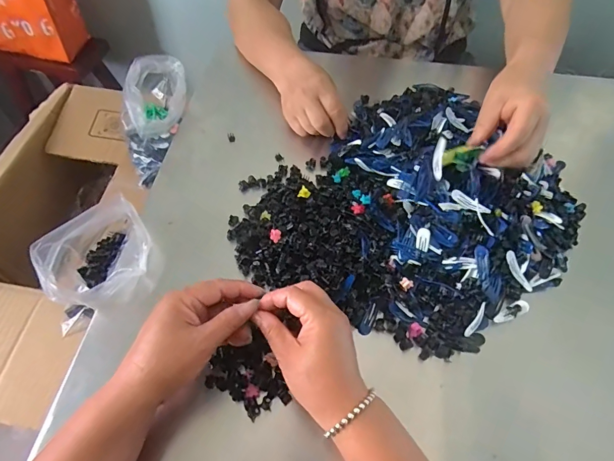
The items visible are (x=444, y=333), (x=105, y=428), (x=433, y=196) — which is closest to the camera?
(x=105, y=428)

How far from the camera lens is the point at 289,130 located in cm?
56.9

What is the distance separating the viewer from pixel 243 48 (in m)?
0.673

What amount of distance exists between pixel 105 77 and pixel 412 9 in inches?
43.91

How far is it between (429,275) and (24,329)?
1.633ft

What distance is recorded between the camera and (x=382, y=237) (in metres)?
0.455

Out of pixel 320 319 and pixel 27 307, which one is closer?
pixel 320 319

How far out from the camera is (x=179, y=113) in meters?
0.579

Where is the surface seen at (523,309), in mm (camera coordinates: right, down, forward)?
(232, 85, 418)

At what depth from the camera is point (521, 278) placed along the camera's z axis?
427 millimetres

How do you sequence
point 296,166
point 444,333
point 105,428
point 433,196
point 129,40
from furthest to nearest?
point 129,40
point 296,166
point 433,196
point 444,333
point 105,428

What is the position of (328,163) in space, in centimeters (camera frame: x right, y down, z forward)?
(2.9, -9.1, 53.0)

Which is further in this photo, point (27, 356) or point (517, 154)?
point (27, 356)

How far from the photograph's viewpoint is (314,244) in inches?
17.05

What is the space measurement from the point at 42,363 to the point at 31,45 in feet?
3.759

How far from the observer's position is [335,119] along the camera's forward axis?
0.515m

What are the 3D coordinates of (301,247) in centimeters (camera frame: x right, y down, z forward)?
(-0.6, 1.9, 43.3)

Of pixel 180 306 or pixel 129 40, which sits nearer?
pixel 180 306

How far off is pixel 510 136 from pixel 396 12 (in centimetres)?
48.0

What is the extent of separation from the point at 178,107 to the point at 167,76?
3.50 inches

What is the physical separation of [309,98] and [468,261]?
0.284m

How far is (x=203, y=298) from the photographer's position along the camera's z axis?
13.38 inches

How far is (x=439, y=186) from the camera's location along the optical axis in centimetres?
46.5
